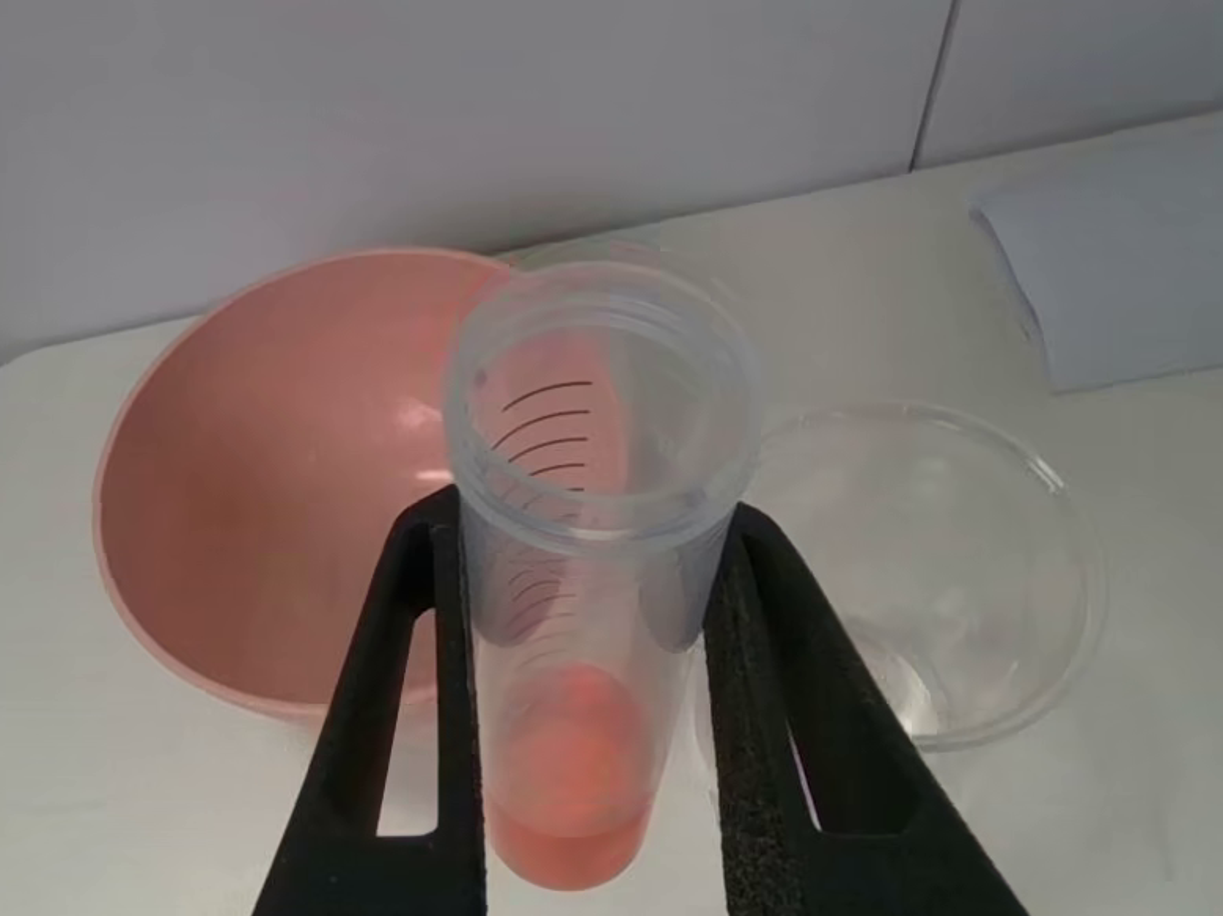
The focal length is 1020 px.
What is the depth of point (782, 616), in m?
0.105
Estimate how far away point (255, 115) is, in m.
0.335
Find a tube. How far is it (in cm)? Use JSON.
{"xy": [574, 659], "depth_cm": 11.6}
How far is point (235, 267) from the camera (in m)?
0.391
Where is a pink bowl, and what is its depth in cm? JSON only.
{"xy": [244, 470], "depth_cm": 33.0}
